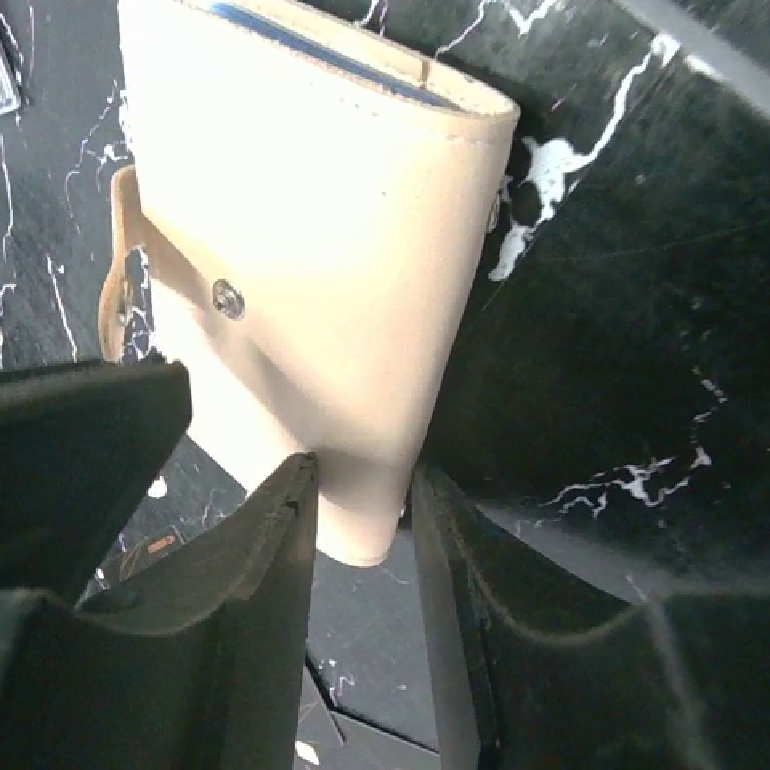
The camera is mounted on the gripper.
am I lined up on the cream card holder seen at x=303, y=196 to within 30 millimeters no
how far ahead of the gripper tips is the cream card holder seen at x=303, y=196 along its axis 1.3 centimeters
